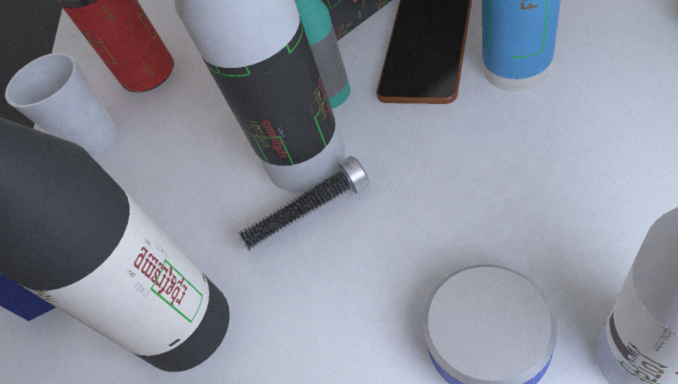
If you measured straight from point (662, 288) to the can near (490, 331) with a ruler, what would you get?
A straight line from point (662, 288) to the can near (490, 331) would be 128 millimeters long.

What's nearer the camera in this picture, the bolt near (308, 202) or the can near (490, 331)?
In the comparison between the bolt near (308, 202) and the can near (490, 331), the closer to the camera is the can.

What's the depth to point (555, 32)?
The camera sees point (555, 32) at a depth of 462 millimeters.

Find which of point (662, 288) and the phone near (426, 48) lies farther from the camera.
Out of point (662, 288) and the phone near (426, 48), the one further from the camera is the phone near (426, 48).

